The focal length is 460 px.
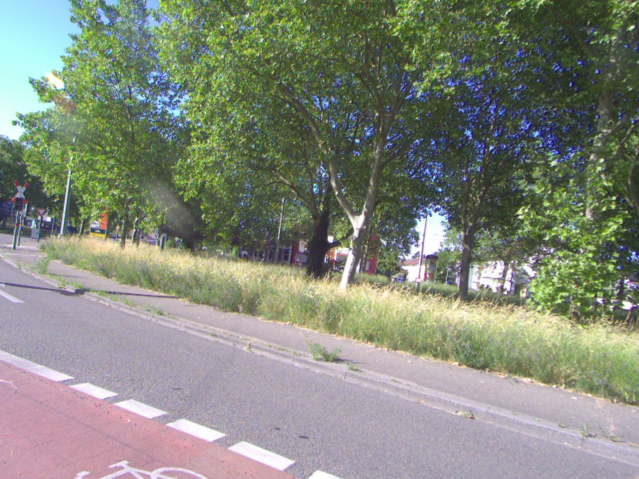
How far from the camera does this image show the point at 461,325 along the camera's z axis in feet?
29.6

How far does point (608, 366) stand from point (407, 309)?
4214 mm

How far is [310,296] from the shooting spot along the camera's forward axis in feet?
34.2

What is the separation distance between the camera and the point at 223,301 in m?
11.9

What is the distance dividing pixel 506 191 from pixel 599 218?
22677mm

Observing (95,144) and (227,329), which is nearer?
(227,329)

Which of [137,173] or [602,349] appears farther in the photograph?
[137,173]

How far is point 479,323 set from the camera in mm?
8962

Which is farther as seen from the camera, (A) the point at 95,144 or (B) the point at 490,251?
(B) the point at 490,251

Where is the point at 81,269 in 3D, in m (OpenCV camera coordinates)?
(-9.63, 1.13, 17.68)

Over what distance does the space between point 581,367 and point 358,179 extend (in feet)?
47.9

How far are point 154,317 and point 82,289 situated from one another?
4.20 metres

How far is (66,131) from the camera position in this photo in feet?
70.6

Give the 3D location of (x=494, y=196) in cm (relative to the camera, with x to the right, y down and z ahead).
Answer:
(1116, -259, 3113)

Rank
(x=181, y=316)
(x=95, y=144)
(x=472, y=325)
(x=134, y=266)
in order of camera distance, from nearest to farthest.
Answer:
(x=472, y=325) < (x=181, y=316) < (x=134, y=266) < (x=95, y=144)

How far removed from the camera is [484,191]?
30.2 metres

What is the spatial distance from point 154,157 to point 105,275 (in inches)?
416

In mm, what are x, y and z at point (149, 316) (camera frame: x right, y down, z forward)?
(-3826, 1656, 9934)

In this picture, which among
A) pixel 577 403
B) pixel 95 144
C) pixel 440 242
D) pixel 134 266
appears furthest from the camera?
pixel 440 242

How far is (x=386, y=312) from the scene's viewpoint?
1010cm

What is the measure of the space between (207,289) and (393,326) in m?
5.40

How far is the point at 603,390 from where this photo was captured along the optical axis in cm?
737

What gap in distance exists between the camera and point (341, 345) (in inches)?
349
